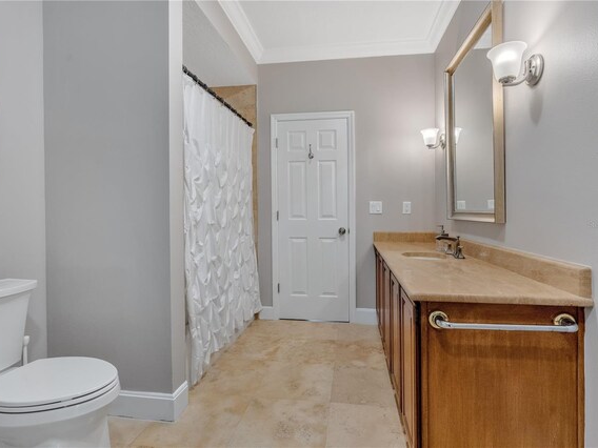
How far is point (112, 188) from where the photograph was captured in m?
1.81

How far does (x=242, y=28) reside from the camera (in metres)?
2.88

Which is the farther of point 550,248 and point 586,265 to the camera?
point 550,248

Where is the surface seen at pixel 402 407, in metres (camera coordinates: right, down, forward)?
(0.48, 0.86, 1.63)

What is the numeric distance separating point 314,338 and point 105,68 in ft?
8.03

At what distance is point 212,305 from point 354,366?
108 centimetres

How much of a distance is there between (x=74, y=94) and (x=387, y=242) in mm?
2643

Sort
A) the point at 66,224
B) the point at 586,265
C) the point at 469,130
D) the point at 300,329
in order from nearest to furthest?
the point at 586,265
the point at 66,224
the point at 469,130
the point at 300,329

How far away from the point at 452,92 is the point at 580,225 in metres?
1.70

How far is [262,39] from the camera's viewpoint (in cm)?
317

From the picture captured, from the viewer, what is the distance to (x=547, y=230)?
4.62 ft

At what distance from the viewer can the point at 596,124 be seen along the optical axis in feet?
3.71

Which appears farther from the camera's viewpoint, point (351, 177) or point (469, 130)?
point (351, 177)

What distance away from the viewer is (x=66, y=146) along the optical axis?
183 cm

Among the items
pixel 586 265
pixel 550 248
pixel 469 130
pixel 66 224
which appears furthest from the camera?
pixel 469 130

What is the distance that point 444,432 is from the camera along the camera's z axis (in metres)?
1.22

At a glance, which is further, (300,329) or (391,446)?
(300,329)

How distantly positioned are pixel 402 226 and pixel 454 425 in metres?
2.23

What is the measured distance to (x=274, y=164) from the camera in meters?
3.43

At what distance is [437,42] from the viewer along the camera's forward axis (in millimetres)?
3087

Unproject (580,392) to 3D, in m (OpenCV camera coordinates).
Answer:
(0.92, 0.56, 1.16)

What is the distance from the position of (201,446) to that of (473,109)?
7.92 ft

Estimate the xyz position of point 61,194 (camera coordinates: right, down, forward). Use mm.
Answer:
(-1300, -164, 1840)
